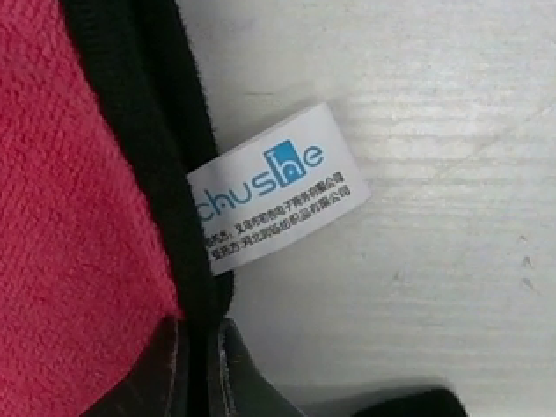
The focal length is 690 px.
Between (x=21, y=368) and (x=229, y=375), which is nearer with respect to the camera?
(x=229, y=375)

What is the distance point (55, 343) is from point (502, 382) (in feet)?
0.324

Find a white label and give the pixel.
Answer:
[278, 180]

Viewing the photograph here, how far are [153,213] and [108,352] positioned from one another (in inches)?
1.51

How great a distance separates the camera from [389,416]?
155mm

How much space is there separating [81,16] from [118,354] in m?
0.071

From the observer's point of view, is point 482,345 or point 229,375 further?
point 482,345

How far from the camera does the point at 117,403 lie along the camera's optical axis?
9.3cm

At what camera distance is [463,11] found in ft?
0.415

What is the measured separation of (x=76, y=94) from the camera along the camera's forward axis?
4.81 inches

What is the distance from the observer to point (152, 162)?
4.76 inches

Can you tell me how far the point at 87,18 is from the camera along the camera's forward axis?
0.361 feet

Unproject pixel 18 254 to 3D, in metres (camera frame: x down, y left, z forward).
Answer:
(0.009, 0.053, 0.137)

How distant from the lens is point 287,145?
0.427 ft

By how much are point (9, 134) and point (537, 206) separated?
0.103 m

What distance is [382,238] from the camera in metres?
0.143

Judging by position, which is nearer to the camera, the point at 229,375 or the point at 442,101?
the point at 229,375

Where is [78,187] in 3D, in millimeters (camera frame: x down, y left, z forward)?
(-4, 39, 131)
